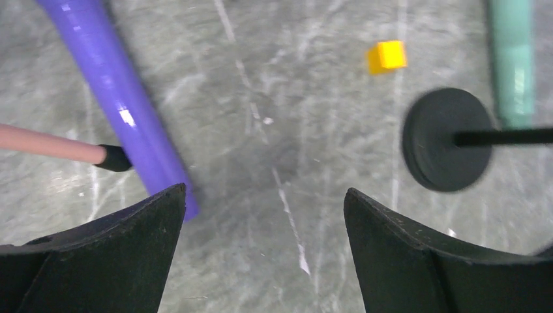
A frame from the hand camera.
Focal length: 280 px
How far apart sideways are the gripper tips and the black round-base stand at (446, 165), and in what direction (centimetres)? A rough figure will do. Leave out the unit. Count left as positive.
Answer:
-19
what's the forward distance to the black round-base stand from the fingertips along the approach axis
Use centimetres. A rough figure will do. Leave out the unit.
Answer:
10
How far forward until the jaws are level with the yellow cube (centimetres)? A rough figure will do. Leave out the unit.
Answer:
16
